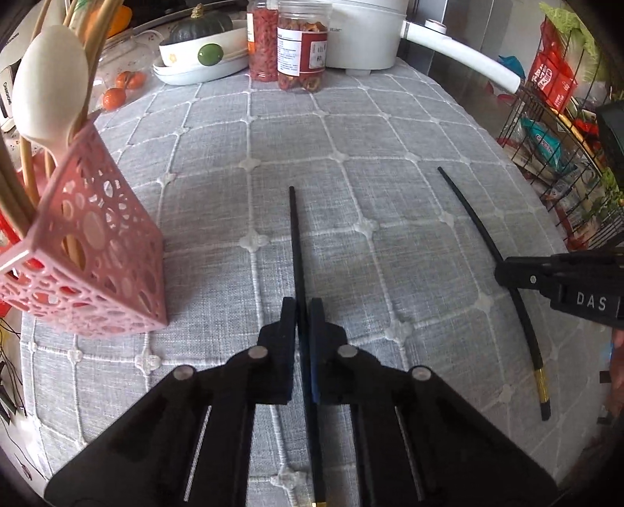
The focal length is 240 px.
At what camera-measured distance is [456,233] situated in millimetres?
153

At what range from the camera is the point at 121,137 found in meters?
0.203

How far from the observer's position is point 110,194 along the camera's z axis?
89 mm

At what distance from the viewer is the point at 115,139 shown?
0.663 ft

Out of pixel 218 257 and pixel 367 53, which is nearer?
pixel 218 257

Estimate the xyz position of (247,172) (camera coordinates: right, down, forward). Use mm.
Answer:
(-41, -55, 173)

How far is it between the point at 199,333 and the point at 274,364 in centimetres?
6.3

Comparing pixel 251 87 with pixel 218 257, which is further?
pixel 251 87

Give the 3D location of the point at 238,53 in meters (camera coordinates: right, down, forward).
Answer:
(-0.084, -0.252, 0.233)

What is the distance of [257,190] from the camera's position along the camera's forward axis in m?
0.164

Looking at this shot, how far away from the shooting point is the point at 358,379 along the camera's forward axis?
64 mm

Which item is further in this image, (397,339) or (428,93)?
(428,93)

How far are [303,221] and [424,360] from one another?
113 millimetres

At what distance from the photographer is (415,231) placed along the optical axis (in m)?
0.153

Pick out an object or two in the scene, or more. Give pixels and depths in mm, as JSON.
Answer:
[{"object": "grey quilted worktop", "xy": [390, 164], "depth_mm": 185}, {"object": "pink holder", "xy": [98, 265], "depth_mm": 67}]

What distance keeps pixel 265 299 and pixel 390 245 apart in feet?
0.274

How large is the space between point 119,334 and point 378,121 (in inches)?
11.22

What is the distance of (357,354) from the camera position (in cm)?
7.5
